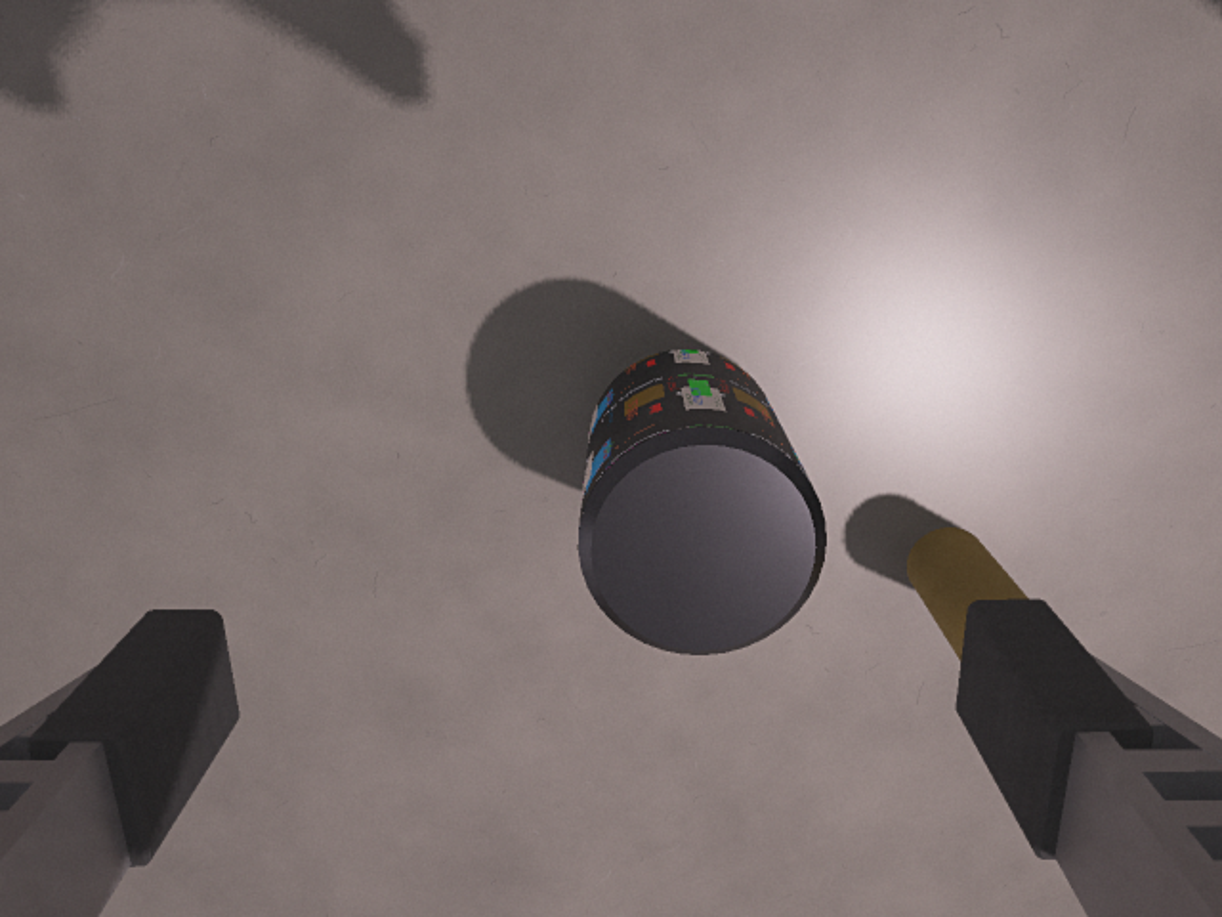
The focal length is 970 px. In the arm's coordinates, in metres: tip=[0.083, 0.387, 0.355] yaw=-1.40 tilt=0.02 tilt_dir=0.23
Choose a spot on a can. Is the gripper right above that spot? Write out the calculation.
Can: pixel (695, 509)
Where the gripper would land: (614, 304)
Error right in the picture ≈ 0.023 m
Error up in the picture ≈ -0.041 m
Picture right, in the arm's axes = (cos(yaw), sin(yaw)) = (cos(-1.40), sin(-1.40)) = (0.170, -0.985)
Picture up, in the arm's axes = (-sin(yaw), cos(yaw)) = (0.985, 0.170)
Move = error right * picture right + error up * picture up = 0.023 * (0.170, -0.985) + (-0.041) * (0.985, 0.170) = (-0.036, -0.030) m
New position = tip + move = (0.083, 0.387) + (-0.036, -0.030) = (0.047, 0.357) m
Length of the move = sqrt((-0.036)^2 + (-0.030)^2) = 0.047 m
Lined up (within 0.02 m)? 0.047 >= 0.02, so no
